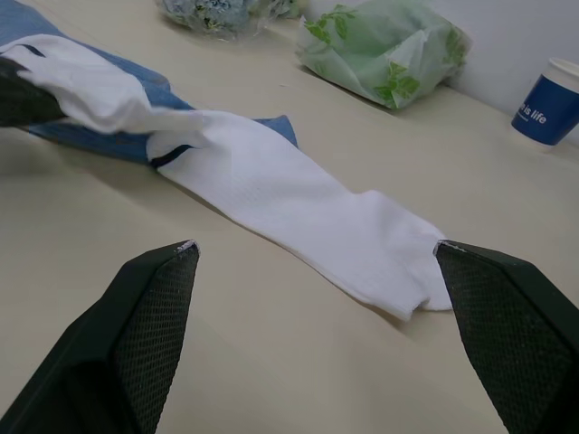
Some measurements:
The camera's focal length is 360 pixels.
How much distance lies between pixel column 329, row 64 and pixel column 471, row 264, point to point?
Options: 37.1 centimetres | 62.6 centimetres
37.1 centimetres
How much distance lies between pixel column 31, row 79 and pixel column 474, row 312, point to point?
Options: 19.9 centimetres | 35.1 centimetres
19.9 centimetres
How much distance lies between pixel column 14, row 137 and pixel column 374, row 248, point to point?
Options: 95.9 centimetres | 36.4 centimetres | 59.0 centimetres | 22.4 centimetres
22.4 centimetres
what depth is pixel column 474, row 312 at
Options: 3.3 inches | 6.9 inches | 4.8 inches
3.3 inches
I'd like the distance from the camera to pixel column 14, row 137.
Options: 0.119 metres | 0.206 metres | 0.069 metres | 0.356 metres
0.206 metres
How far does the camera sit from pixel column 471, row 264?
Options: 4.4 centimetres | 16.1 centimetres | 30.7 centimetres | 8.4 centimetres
8.4 centimetres
